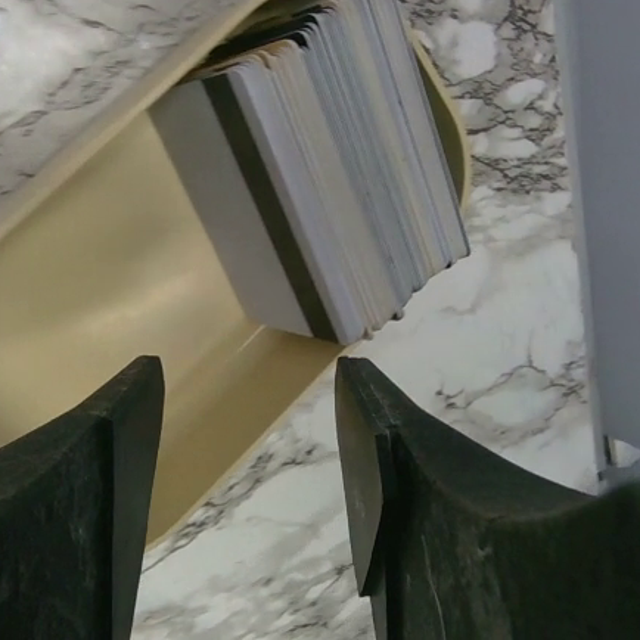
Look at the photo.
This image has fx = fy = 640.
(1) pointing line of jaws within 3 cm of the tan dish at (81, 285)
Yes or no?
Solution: no
